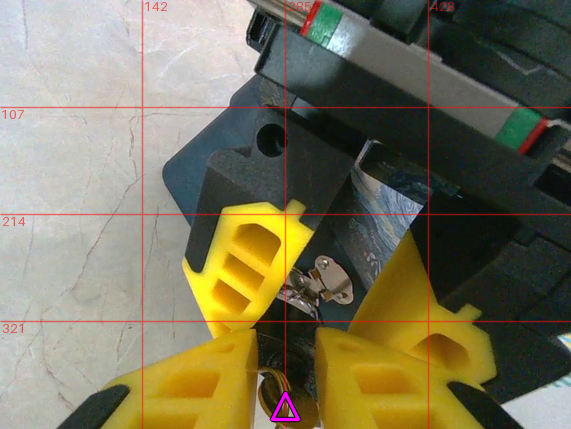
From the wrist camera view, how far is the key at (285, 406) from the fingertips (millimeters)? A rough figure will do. 17 millimetres
